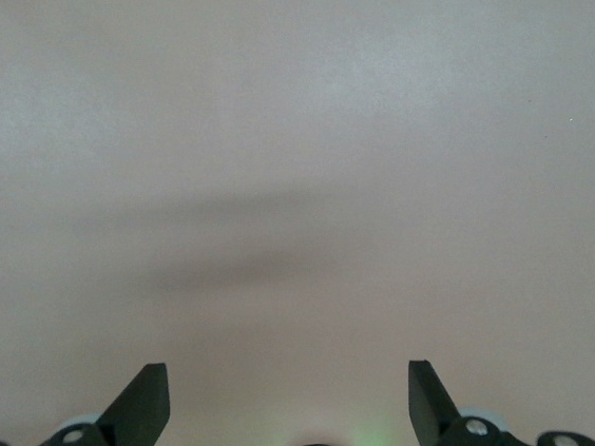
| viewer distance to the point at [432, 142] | 580 millimeters. |
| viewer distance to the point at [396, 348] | 656 millimeters. |
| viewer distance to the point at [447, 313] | 636 millimeters. |
